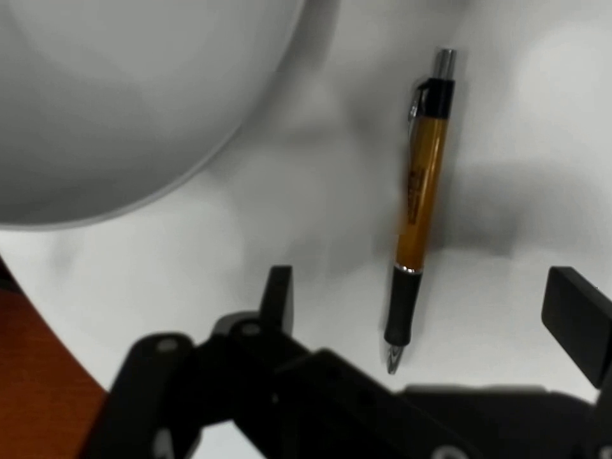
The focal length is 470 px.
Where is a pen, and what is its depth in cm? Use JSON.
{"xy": [425, 185], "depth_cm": 18.4}
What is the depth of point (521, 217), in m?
0.198
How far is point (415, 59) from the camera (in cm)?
18.0
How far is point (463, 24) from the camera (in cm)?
17.5
